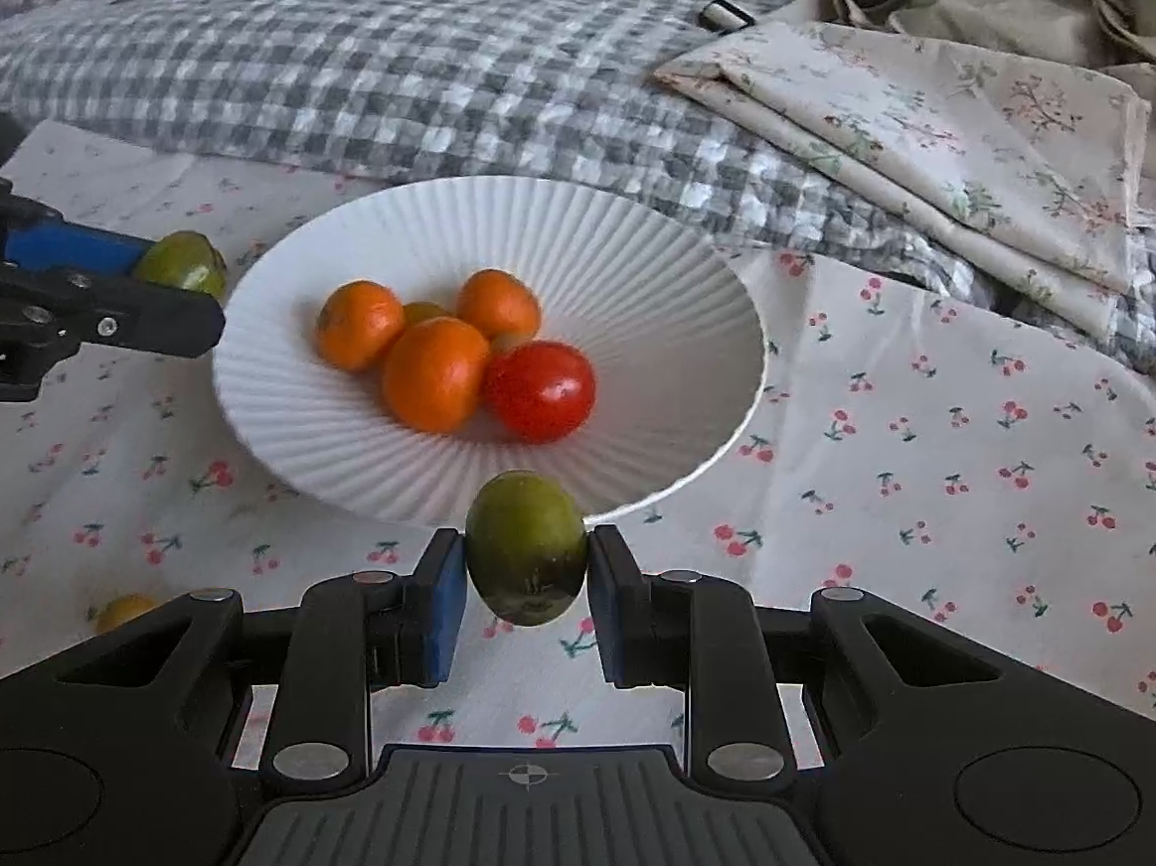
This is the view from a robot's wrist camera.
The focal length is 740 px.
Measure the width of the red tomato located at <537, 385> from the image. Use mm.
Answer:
37 millimetres
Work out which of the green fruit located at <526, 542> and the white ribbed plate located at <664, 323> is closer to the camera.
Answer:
the green fruit
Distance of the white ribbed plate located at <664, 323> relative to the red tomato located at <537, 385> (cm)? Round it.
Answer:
8 centimetres
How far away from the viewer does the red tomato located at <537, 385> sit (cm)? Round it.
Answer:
25 centimetres
